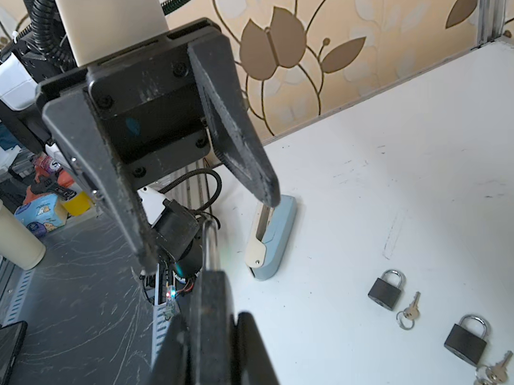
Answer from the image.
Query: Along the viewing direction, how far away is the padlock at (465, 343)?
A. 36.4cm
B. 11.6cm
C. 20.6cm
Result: A
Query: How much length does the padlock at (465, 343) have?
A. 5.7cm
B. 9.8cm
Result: A
